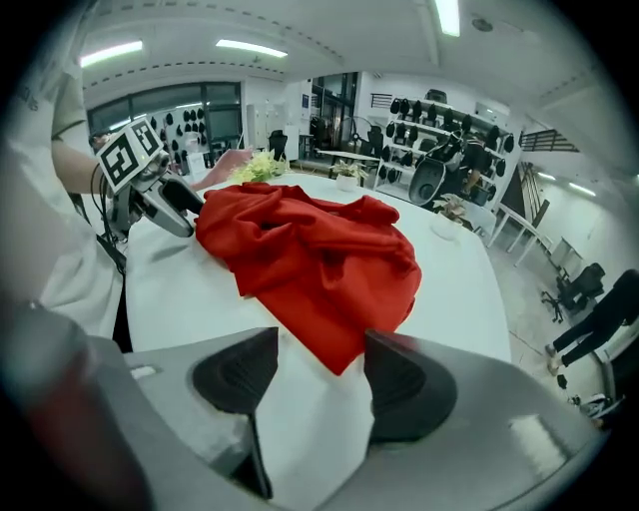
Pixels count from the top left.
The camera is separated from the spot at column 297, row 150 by 3965 millimeters.
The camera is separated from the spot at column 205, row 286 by 152 millimeters.
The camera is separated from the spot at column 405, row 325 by 138 millimeters.
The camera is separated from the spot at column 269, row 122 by 2909 millimeters.
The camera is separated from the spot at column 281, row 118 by 3075 millimeters.
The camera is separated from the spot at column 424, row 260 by 215 millimeters.
